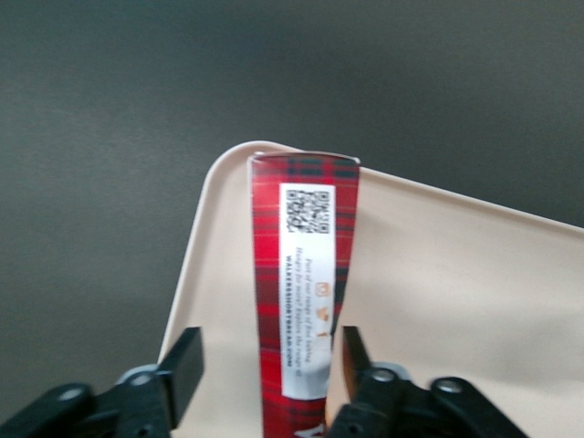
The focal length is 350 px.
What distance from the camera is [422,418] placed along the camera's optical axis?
0.100 meters

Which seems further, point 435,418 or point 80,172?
point 80,172

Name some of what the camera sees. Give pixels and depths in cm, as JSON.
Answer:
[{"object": "tray", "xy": [439, 274], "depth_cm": 23.8}]

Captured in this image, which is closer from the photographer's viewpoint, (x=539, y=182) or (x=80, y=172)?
(x=80, y=172)

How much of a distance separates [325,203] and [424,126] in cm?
15.7

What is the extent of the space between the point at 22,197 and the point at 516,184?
32.2 centimetres

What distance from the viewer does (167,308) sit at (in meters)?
0.221

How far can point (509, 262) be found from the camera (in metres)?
0.243

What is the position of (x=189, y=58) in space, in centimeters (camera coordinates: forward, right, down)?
(22.5, -6.7, -10.6)

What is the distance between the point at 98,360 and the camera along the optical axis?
0.217m

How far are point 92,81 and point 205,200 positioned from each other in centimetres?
10.4

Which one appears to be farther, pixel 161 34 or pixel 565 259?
pixel 565 259

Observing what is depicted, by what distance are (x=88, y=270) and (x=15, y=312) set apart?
0.049 meters

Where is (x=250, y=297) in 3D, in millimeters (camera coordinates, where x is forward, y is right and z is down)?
(225, -28, 46)

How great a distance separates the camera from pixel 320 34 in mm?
234

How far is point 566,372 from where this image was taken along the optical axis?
245mm

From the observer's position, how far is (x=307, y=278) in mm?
115

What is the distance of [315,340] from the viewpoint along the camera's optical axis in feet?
0.381
